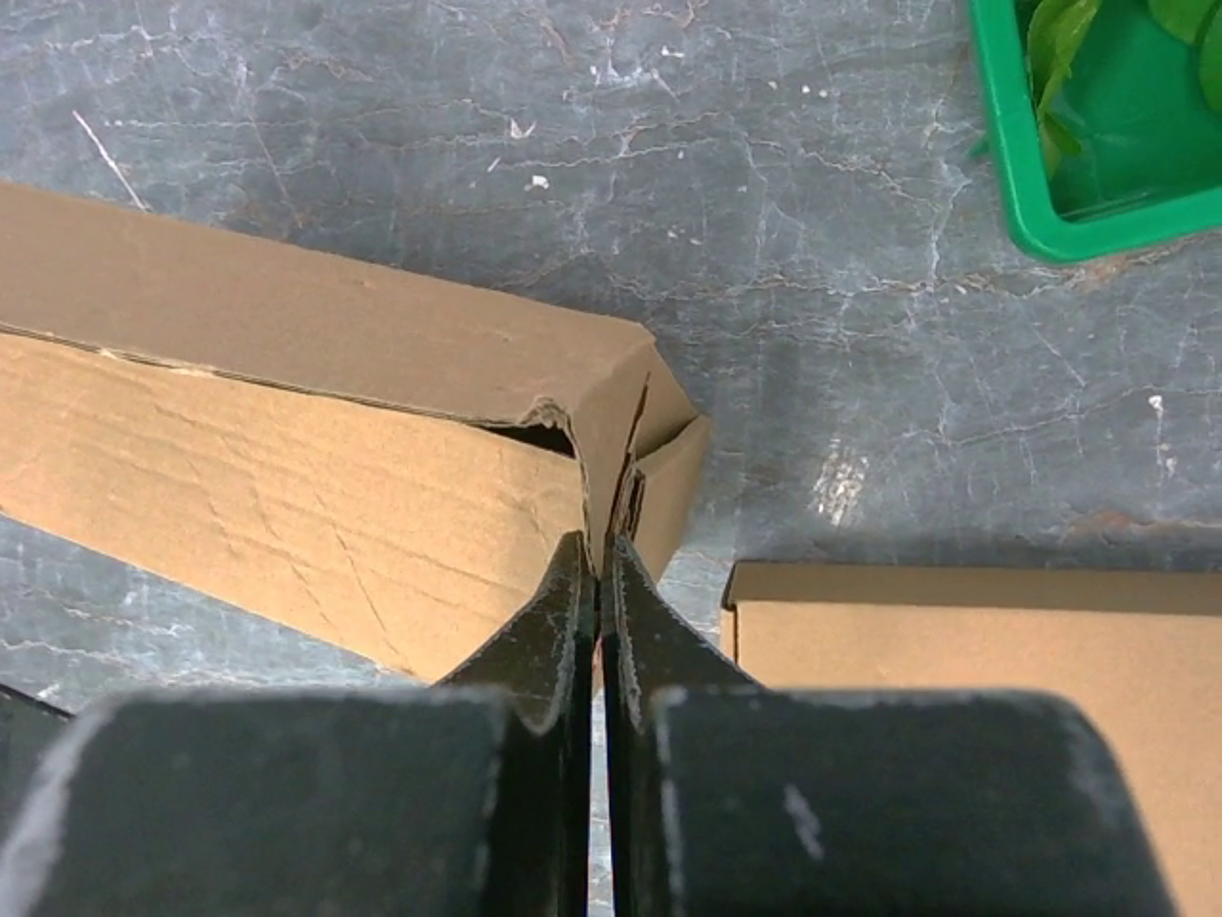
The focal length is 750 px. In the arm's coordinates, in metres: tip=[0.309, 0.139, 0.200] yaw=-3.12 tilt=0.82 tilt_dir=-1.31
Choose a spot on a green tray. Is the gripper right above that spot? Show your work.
Green tray: at (1142, 109)
Spot straight below the gripper: (703, 460)
Error right in the image ≈ 0.163 m
Error up in the image ≈ 0.132 m
Image right, in the arm's axes = (cos(yaw), sin(yaw)) = (cos(-3.12), sin(-3.12)) = (-1.000, -0.022)
Image up, in the arm's axes = (-sin(yaw), cos(yaw)) = (0.022, -1.000)
Move = error right × image right + error up × image up = 0.163 × (-1.000, -0.022) + 0.132 × (0.022, -1.000) = (-0.160, -0.136) m
New position = tip + move = (0.309, 0.139) + (-0.160, -0.136) = (0.149, 0.003) m
Distance to move = √((-0.160)² + (-0.136)²) = 0.210 m
Lined up (within 0.02 m)? 0.210 ≥ 0.02, so no
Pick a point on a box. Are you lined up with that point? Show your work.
Box: at (346, 447)
Spot straight below the gripper: (703, 460)
Error right in the image ≈ -0.057 m
Error up in the image ≈ 0.019 m
Image right, in the arm's axes = (cos(yaw), sin(yaw)) = (cos(-3.12), sin(-3.12)) = (-1.000, -0.022)
Image up, in the arm's axes = (-sin(yaw), cos(yaw)) = (0.022, -1.000)
Move = error right × image right + error up × image up = -0.057 × (-1.000, -0.022) + 0.019 × (0.022, -1.000) = (0.057, -0.018) m
New position = tip + move = (0.309, 0.139) + (0.057, -0.018) = (0.366, 0.121) m
Distance to move = √(0.057² + (-0.018)²) = 0.060 m
Lined up (within 0.02 m)? 0.060 ≥ 0.02, so no
